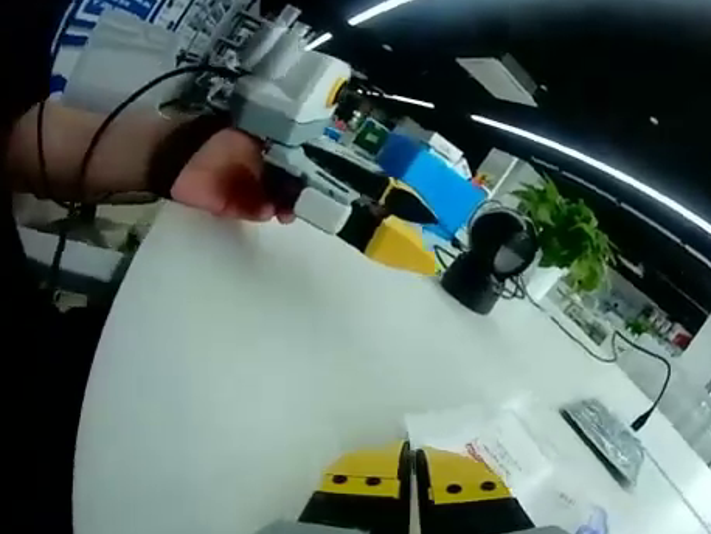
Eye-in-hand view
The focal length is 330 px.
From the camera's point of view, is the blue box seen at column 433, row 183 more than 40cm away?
yes
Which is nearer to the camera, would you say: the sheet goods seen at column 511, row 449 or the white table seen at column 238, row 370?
the white table
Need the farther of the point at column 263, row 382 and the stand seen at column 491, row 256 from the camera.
the stand seen at column 491, row 256
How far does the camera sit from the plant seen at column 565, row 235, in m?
about 0.711m
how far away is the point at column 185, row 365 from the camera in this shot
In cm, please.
about 11.8cm
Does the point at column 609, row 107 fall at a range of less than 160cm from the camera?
no
